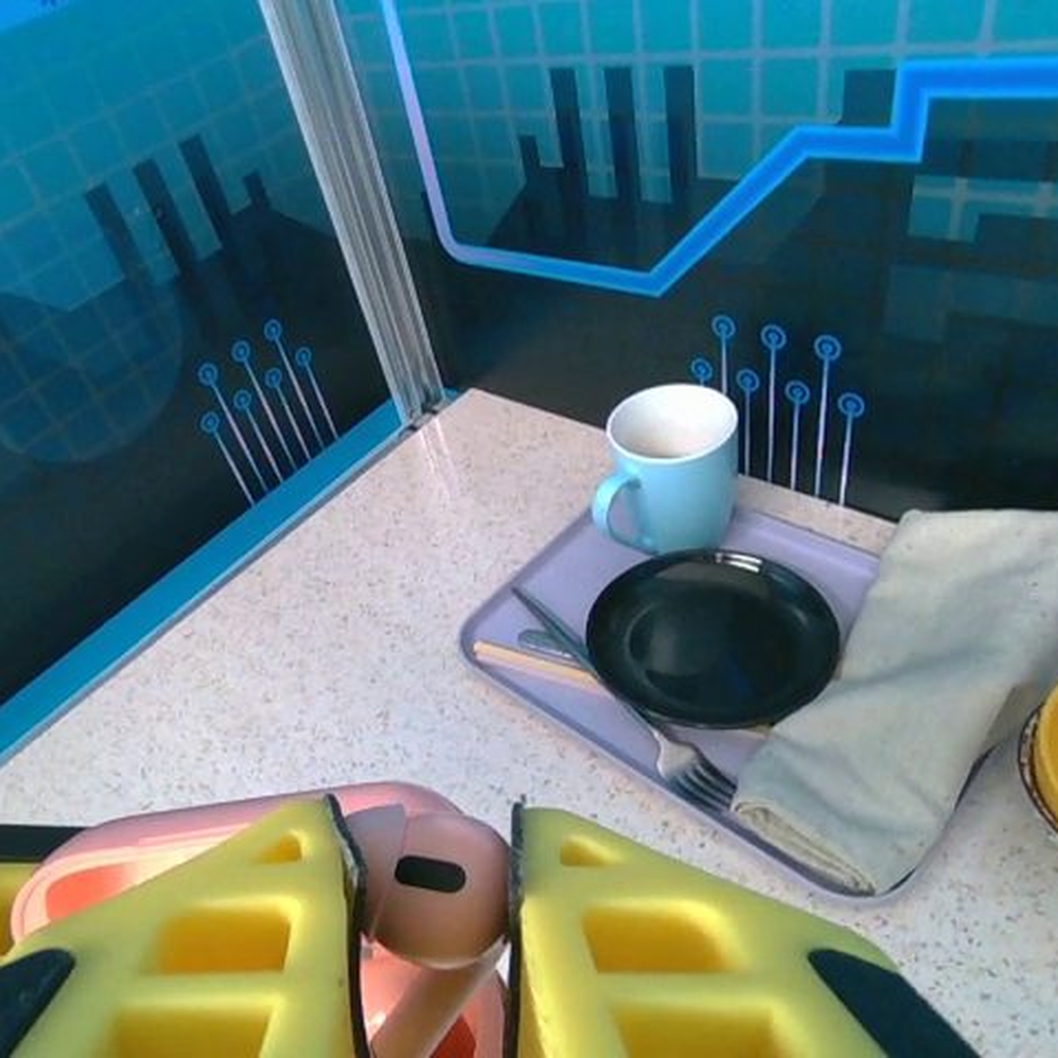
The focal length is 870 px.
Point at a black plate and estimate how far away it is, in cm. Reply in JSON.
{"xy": [708, 638], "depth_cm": 54.3}
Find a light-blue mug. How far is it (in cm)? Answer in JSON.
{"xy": [673, 435], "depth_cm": 59.1}
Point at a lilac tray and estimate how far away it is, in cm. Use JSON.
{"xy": [576, 567], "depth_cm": 63.0}
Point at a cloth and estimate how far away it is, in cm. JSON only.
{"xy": [854, 783], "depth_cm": 43.8}
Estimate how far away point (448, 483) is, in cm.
75.4
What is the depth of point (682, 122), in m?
0.53
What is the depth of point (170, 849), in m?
0.10
